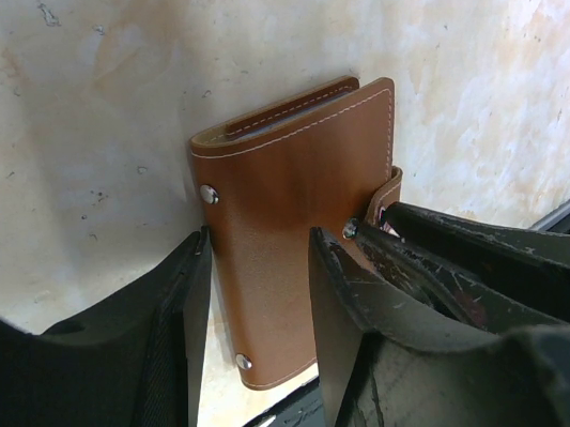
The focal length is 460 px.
[request] L/R offset to the brown card holder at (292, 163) from the tips?
[reply] The side offset from the fingertips to the brown card holder works out to 0.4 in right.
[request] Tell me how much farther the gripper must advance to line up with the brown card holder.
[reply] The approach-axis offset between the TCP and the brown card holder is 0.6 in.
